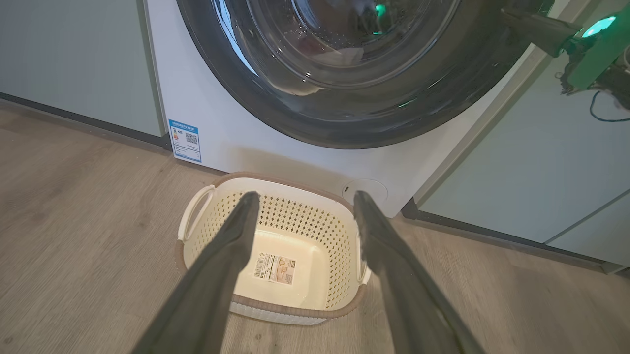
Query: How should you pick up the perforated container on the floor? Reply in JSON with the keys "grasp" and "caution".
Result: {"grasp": "Close the fingers around a side handle or the rim", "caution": "Lift slowly and keep it level so it does not tip or swing"}
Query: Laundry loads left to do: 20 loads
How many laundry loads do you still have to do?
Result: I still have 20 loads of laundry to do.
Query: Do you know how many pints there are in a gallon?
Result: Eight pints.
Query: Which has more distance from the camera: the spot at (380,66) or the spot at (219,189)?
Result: the spot at (219,189)
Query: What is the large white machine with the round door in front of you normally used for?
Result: It is normally used for washing clothes and other laundry.
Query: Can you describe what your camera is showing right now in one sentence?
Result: My gripper's two dark fingers are above an empty cream basket with a brown rim, which sits on a wood-look floor in front of a white front-loading washing machine between pale cabinets.
